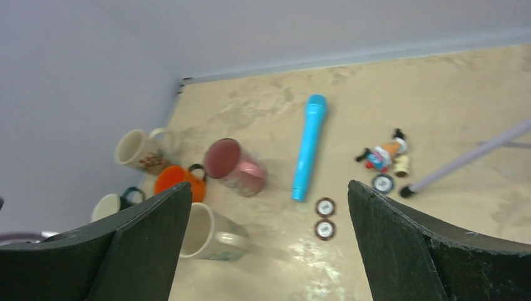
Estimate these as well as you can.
In this photo, which way must the handle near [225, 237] travel vertically to reach the mug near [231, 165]: up or down? Up.
Is the mug narrow enough to fit in the gripper, which opens to 30 millimetres? No.
